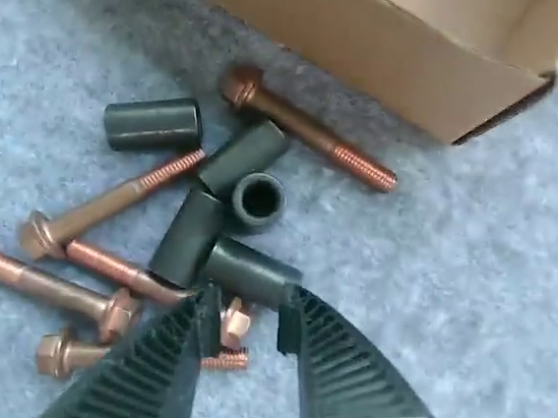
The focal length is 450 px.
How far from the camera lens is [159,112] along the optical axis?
159 mm

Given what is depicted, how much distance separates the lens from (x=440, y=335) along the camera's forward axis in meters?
0.168

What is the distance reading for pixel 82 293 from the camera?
0.157 metres

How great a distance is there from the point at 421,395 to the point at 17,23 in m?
0.209

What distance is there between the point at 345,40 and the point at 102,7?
9.9 centimetres

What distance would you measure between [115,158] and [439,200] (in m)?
0.123

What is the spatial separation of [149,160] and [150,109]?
0.020 metres

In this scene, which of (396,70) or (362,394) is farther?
(396,70)

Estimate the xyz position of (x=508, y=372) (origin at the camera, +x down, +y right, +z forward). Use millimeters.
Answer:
(60, 84, 168)

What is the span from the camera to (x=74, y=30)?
0.174 meters

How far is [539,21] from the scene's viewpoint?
16.2cm

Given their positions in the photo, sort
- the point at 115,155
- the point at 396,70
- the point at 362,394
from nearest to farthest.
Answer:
the point at 362,394
the point at 396,70
the point at 115,155

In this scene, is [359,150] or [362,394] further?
[359,150]

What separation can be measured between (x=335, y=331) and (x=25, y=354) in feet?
0.395

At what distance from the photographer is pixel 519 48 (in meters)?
0.163

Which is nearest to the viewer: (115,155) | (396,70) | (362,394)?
(362,394)

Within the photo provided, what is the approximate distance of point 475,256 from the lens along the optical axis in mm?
171

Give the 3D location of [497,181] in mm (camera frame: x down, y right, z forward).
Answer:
(-10, 82, 174)

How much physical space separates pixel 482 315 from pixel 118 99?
159mm

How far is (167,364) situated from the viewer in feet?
0.304

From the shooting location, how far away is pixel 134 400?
0.271 feet

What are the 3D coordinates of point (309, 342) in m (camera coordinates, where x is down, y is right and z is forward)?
(0.030, 0.007, 0.101)
